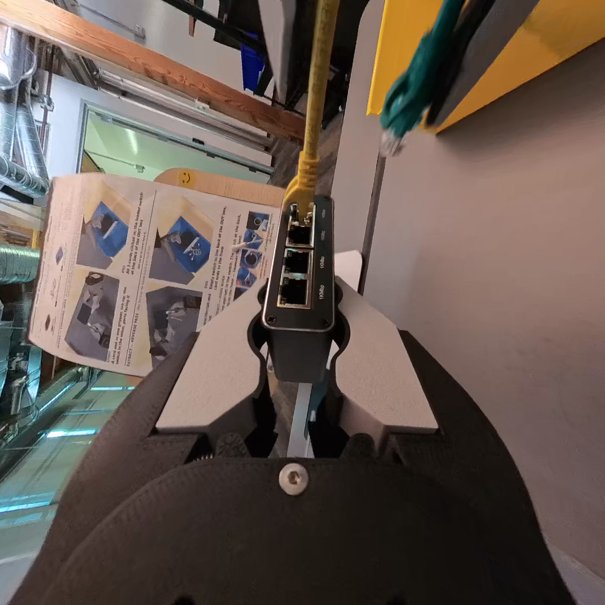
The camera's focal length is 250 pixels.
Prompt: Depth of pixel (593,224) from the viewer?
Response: Depth: 7.6 inches.

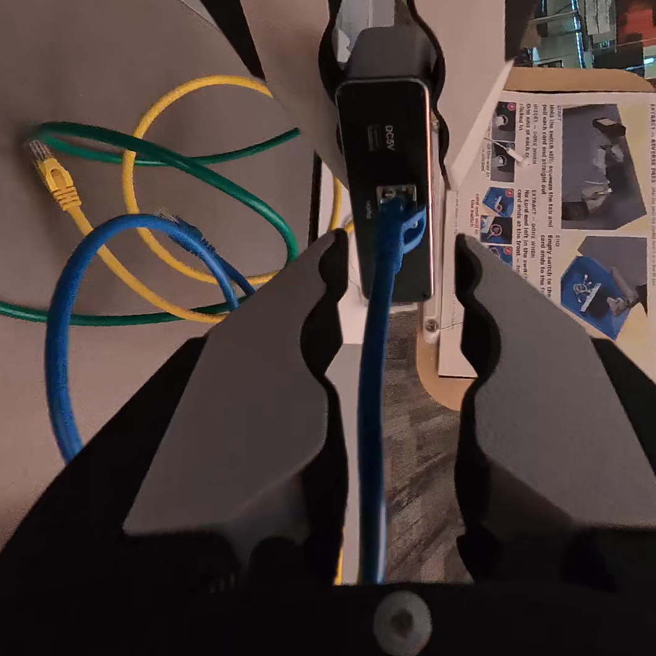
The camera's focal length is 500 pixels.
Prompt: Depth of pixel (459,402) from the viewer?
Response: Depth: 17.8 inches.

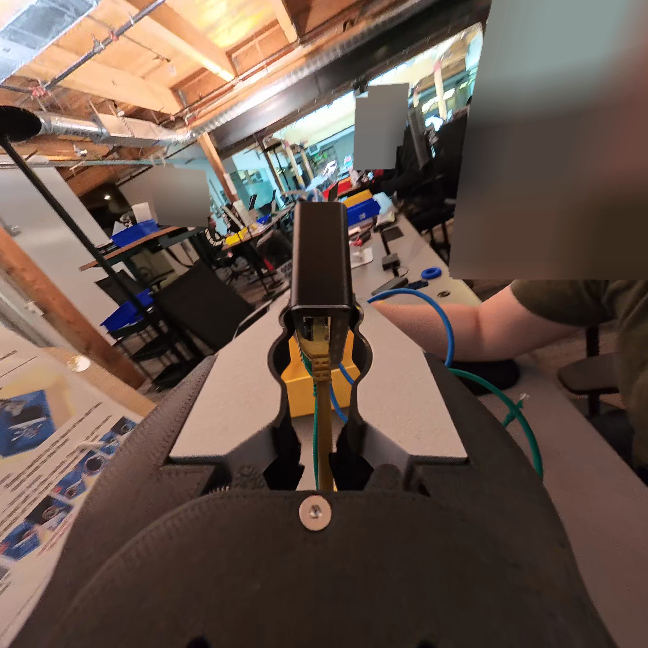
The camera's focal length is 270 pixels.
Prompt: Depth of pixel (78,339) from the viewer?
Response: Depth: 96.8 inches.

